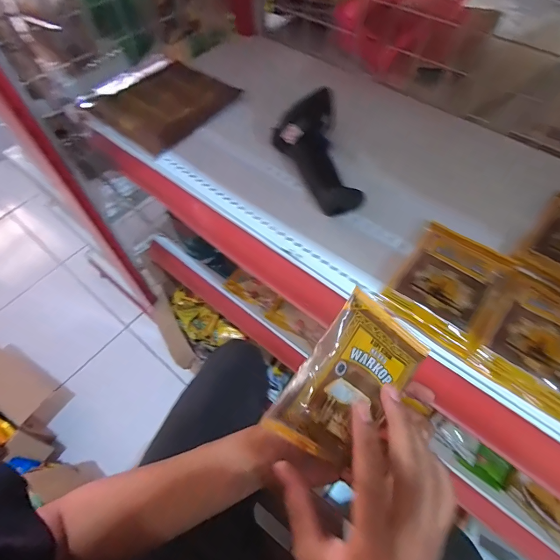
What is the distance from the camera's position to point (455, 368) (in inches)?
12.88

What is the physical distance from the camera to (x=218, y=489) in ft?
1.013

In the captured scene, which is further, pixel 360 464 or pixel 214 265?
pixel 214 265

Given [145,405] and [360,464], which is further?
[145,405]

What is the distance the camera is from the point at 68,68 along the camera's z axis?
20.21 inches

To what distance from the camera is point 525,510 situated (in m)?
0.477

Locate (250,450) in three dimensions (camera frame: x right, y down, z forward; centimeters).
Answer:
(-2.6, 14.9, 30.3)

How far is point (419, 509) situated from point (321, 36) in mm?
669

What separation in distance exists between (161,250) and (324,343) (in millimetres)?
701

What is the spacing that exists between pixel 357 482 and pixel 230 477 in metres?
0.143

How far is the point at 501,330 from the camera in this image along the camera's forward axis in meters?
0.326

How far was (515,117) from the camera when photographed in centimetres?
50.4

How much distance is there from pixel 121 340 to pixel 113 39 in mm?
921

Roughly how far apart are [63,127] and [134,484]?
1.728 ft

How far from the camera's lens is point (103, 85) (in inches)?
22.14

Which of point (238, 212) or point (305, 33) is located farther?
point (305, 33)

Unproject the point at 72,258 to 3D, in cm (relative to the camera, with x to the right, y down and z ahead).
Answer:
(-79.4, -8.1, 132.4)

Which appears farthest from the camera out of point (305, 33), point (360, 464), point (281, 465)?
point (305, 33)

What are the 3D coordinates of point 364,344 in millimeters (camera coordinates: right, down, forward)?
(64, 49, 264)

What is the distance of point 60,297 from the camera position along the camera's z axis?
1345 millimetres

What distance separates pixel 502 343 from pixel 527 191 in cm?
27.6

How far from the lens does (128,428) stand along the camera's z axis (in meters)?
1.246

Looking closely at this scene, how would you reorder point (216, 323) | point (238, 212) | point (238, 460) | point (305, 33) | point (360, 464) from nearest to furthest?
point (360, 464), point (238, 460), point (238, 212), point (305, 33), point (216, 323)
